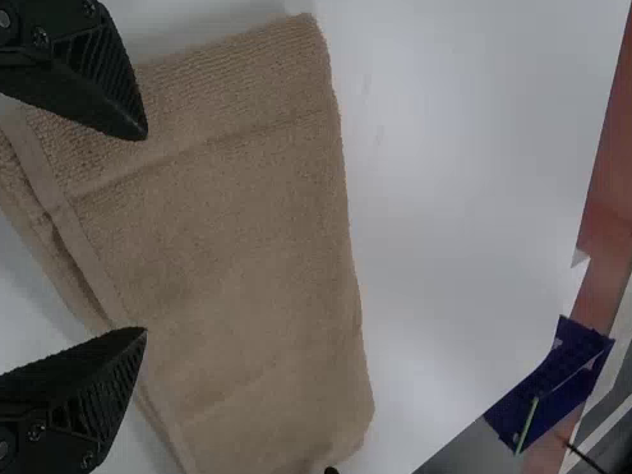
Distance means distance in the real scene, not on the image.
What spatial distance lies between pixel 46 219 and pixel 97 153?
0.039 m

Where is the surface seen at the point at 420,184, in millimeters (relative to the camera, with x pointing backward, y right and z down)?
(-411, 86, -43)

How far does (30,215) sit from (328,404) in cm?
30.0

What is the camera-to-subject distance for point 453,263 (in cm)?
50.1

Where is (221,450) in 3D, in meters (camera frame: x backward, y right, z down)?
(-0.391, -0.073, 0.165)

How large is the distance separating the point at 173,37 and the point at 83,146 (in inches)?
2.75

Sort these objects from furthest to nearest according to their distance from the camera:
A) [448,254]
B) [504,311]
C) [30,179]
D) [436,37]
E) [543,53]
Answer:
[504,311], [448,254], [543,53], [436,37], [30,179]

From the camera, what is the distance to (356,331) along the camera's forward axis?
41.2cm

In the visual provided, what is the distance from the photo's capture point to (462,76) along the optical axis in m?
0.376

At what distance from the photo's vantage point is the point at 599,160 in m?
2.420

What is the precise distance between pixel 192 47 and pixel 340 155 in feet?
0.350

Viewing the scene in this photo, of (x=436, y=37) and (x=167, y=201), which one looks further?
(x=436, y=37)

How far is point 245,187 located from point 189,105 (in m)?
0.059

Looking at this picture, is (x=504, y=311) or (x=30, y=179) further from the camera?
(x=504, y=311)

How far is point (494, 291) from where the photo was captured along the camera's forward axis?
0.579 metres

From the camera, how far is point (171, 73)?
23.2cm

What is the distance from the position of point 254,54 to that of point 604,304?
398.2 centimetres

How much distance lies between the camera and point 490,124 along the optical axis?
1.392 ft

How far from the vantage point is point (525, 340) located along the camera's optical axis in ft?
2.311

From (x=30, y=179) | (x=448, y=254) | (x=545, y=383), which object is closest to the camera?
(x=30, y=179)

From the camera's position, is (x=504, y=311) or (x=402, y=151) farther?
(x=504, y=311)

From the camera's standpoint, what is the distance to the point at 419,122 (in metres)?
0.374

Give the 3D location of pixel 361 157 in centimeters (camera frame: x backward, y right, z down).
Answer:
(-35.8, 3.3, -5.7)
